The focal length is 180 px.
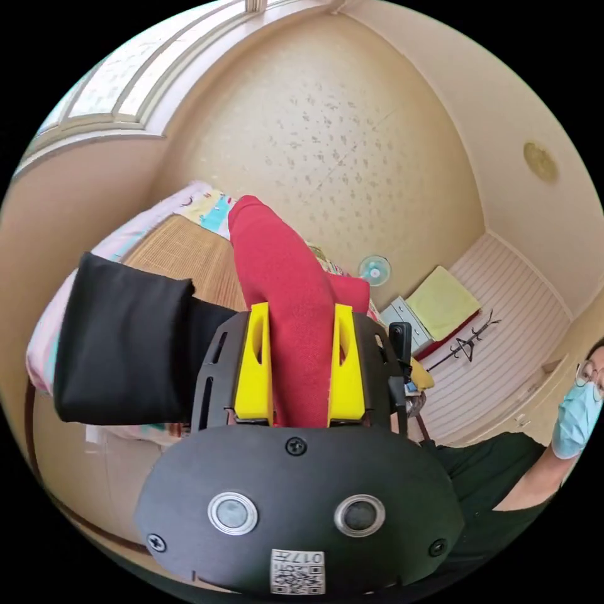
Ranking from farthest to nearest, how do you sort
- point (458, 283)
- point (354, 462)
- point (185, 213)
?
1. point (458, 283)
2. point (185, 213)
3. point (354, 462)

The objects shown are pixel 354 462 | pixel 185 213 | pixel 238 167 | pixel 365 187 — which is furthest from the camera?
pixel 365 187

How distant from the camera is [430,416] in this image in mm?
2527

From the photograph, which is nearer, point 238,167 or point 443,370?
point 238,167

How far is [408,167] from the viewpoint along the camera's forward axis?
1619mm

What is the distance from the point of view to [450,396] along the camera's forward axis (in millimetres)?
2355

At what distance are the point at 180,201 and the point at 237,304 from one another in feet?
3.206

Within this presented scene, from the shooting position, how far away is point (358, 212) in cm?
203.2

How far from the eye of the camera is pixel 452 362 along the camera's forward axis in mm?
2535

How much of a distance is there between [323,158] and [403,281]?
8.397 ft

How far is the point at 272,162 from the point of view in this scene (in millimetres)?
1449

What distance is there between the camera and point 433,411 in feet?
8.230

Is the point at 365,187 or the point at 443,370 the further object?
the point at 443,370

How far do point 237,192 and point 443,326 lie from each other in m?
3.680

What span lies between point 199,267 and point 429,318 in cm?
351.3

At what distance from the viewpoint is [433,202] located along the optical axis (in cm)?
198.3

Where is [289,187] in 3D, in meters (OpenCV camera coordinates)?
(-0.171, -1.332, 1.682)

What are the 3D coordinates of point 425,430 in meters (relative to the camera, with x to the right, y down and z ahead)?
(2.392, 2.409, 2.529)

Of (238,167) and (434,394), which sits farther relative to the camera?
(434,394)

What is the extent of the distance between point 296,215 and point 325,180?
0.541m

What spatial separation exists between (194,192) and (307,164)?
3.878ft

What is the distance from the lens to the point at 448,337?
102.77 inches

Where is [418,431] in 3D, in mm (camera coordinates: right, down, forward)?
(2227, 2404, 2546)
